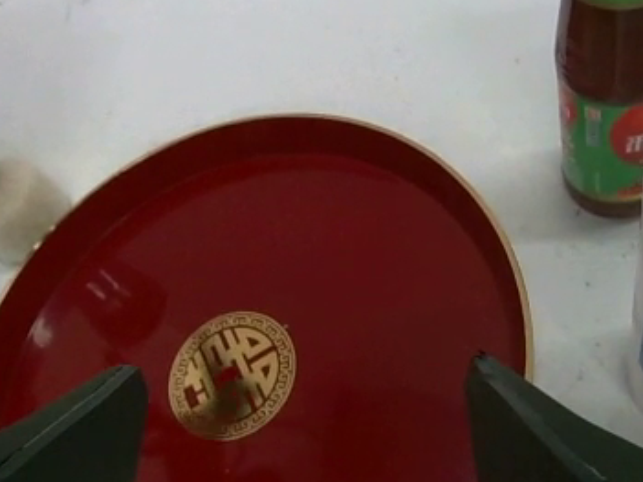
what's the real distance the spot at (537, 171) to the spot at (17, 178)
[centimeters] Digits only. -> 29.8
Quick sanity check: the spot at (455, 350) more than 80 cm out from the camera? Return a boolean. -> False
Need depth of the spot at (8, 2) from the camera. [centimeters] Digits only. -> 64.5
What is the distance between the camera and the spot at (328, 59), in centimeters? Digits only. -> 47.3
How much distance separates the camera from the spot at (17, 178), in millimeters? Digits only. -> 431
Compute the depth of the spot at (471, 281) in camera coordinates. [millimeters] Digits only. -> 349
